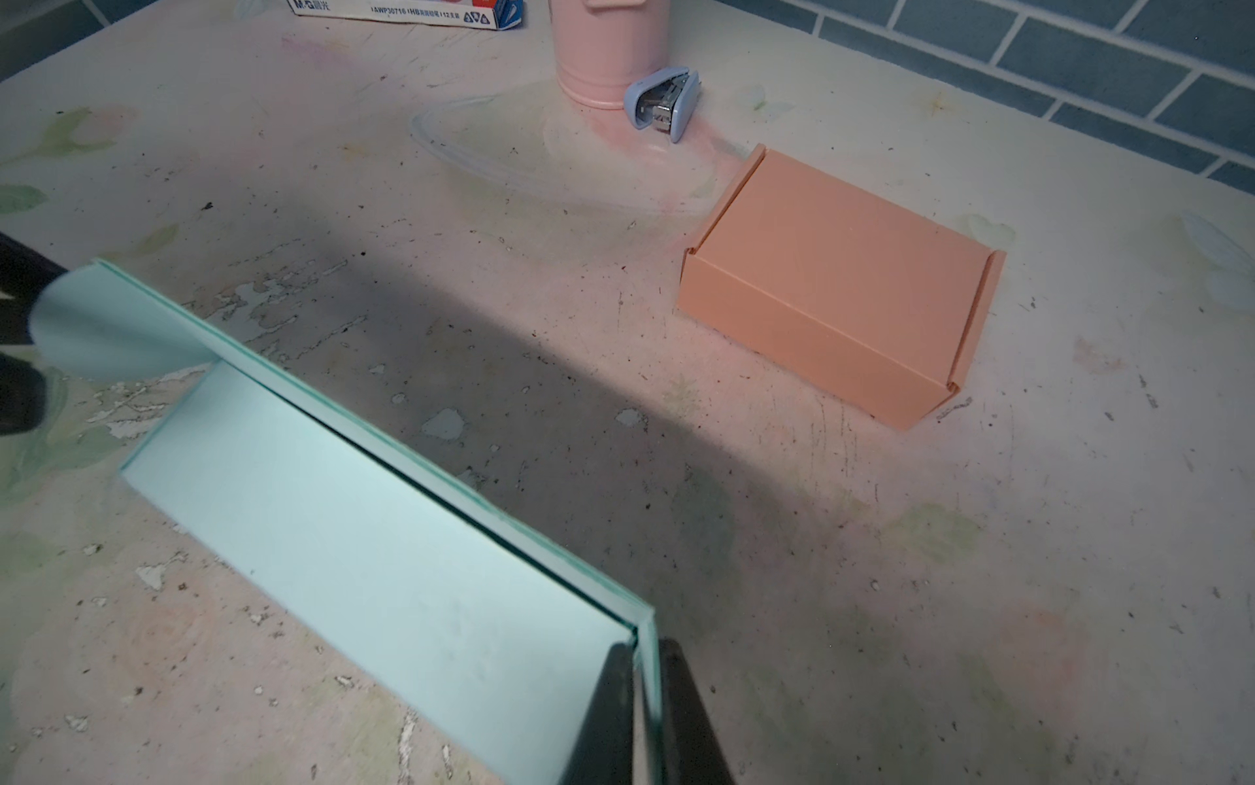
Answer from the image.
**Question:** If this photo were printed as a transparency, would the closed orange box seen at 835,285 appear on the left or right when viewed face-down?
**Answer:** Left

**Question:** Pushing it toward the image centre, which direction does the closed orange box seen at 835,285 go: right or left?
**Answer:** Left

